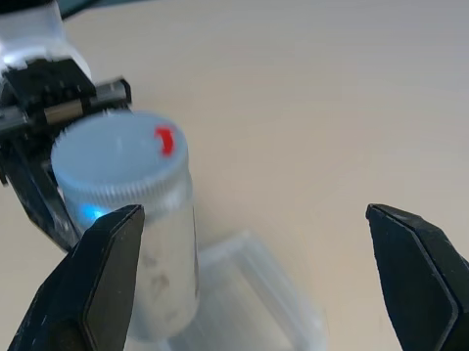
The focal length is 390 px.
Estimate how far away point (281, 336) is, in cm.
30.3
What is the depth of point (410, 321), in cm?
9.6
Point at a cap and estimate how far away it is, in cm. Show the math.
Location: (117, 158)
Edge pixels: (51, 158), (187, 158)
Span in the image = 187 - 51 = 136 px
Actual span ≈ 4.9 cm
Distance from the camera = focal length × actual span / span in the image = 390 × 4.9 / 136 = 14.1 cm
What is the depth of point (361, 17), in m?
0.76
